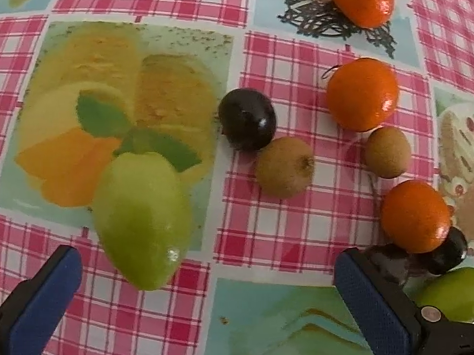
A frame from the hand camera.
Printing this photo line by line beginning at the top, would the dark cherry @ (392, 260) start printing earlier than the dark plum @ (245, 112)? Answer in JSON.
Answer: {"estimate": "no"}
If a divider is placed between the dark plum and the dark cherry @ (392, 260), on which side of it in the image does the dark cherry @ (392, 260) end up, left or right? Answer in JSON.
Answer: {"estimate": "right"}
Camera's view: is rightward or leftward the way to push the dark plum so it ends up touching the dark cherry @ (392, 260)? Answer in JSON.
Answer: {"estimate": "rightward"}
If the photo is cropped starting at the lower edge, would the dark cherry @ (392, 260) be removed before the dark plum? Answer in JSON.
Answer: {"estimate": "yes"}
